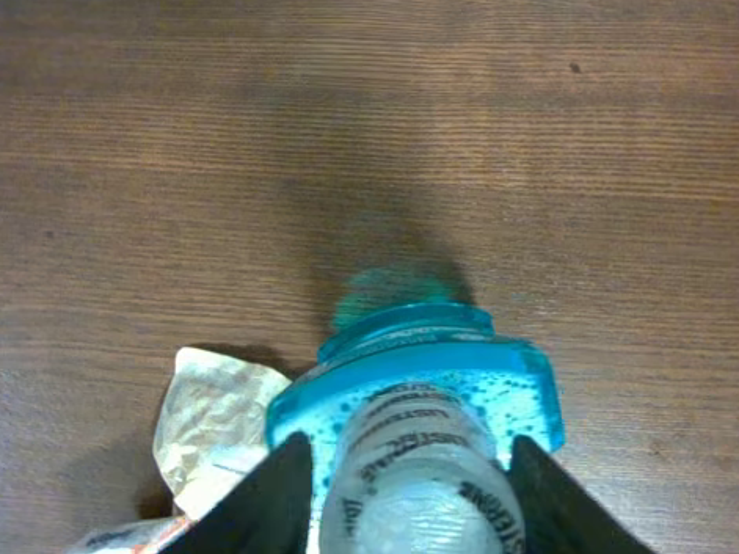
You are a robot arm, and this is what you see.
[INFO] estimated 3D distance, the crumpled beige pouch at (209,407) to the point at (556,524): 19.9 centimeters
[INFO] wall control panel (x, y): can't see any wall control panel
